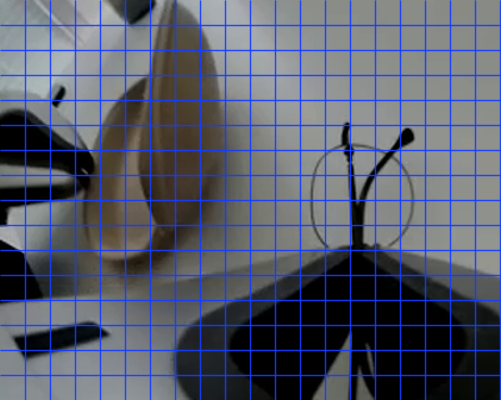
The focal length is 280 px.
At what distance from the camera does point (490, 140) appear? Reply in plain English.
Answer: That's 0.106 m.
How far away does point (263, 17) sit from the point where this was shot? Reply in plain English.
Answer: About 0.243 m.
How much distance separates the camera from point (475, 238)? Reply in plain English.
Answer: The depth is 0.104 m.
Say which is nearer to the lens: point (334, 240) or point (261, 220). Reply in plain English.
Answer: That would be point (334, 240).
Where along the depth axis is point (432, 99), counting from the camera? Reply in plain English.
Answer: I'd estimate 0.129 m.
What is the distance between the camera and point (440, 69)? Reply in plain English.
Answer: 0.129 m from the camera.
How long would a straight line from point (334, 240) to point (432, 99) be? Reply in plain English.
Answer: Estimated: 0.099 m.
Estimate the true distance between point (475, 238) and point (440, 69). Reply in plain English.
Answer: About 0.105 m, straight-line.
